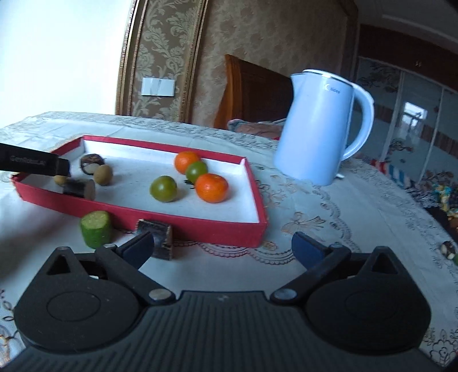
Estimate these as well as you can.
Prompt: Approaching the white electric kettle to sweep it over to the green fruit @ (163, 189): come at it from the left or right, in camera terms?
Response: right

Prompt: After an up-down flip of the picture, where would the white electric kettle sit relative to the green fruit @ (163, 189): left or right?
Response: right

